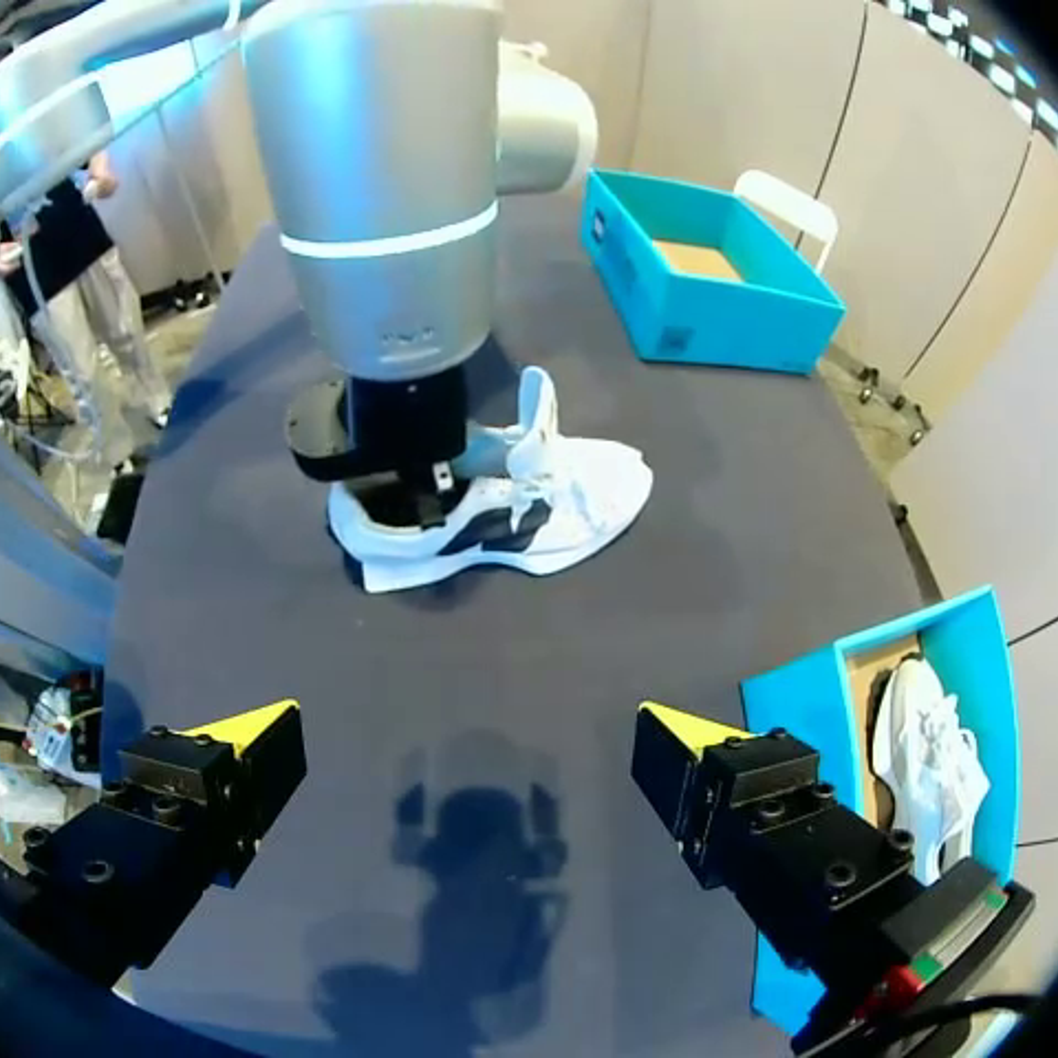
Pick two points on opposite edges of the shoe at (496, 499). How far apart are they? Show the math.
Real span ≈ 24.1 cm
Opposite edges: (362, 579), (595, 441)
Span in pixels = sqrt((595 - 362)^2 + (579 - 441)^2) = 271 px
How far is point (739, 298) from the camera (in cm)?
43.3
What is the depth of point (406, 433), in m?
0.266
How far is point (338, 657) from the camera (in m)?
0.388
